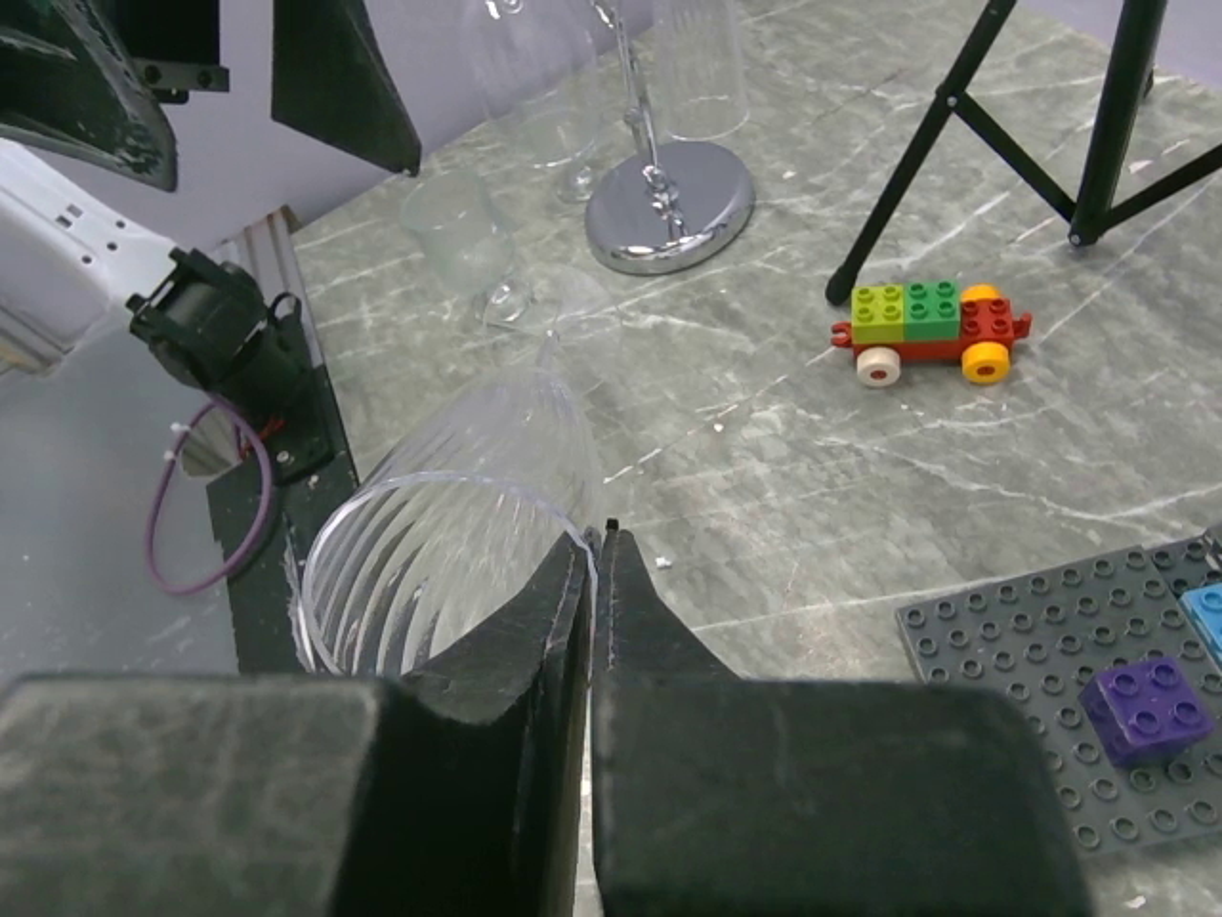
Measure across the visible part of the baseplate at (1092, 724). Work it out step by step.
Real size ≈ 13.0 cm
Opposite edges: (1053, 567), (1123, 849)
Apparent size = √((1123 − 1053)² + (849 − 567)²) = 291 px
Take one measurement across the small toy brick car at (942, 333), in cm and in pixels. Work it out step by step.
Real size ≈ 11.9 cm
Opposite edges: (833, 335), (1027, 332)
Apparent size = √((1027 − 833)² + (335 − 332)²) = 194 px
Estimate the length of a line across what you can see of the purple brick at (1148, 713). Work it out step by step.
Real size ≈ 4.1 cm
Opposite edges: (1123, 666), (1171, 756)
Apparent size = √((1171 − 1123)² + (756 − 666)²) = 102 px
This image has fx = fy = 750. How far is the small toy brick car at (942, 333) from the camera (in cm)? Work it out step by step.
Distance from the camera = focal length × real size ÷ apparent size = 750 × 11.9 ÷ 194 = 46.0 cm
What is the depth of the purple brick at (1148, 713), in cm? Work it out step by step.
Distance from the camera = focal length × real size ÷ apparent size = 750 × 4.1 ÷ 102 = 30.1 cm
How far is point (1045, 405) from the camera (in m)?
0.456
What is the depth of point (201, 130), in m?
0.758
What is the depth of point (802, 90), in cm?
68.9
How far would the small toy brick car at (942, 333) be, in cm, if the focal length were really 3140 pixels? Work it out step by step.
Distance from the camera = focal length × real size ÷ apparent size = 3140 × 11.9 ÷ 194 = 192.6 cm
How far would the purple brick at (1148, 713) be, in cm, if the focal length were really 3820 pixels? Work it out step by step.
Distance from the camera = focal length × real size ÷ apparent size = 3820 × 4.1 ÷ 102 = 153.5 cm
